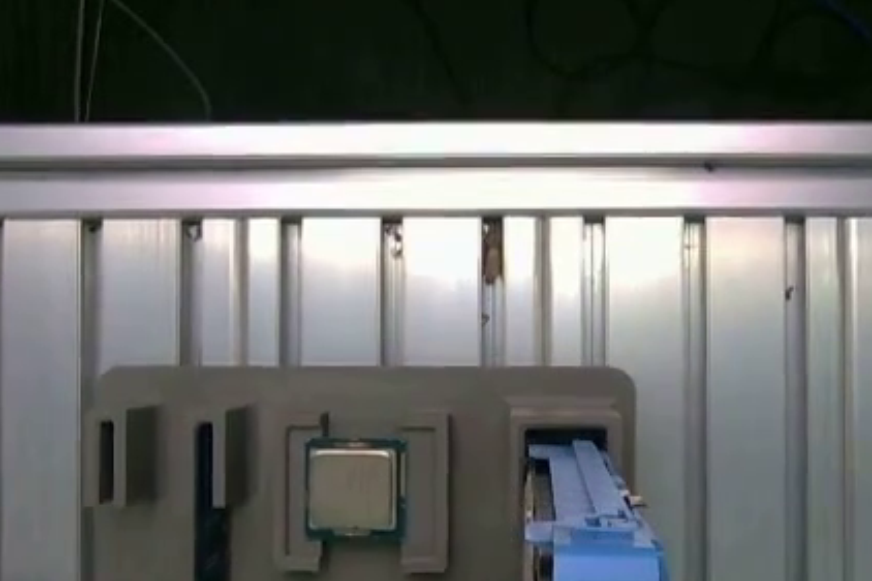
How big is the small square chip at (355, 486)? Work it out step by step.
Physical size: about 3.5 cm
Edge pixels: (355, 441), (355, 536)
Size in the image = 536 - 441 = 95 px
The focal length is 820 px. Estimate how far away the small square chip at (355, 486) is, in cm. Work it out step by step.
Distance from the camera = focal length * physical size / size in the image = 820 * 3.5 / 95 = 30.2 cm
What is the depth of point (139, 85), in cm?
115.6
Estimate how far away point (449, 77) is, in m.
1.151
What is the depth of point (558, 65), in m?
1.151
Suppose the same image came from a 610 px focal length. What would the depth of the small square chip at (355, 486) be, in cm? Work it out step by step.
Distance from the camera = focal length * physical size / size in the image = 610 * 3.5 / 95 = 22.5 cm
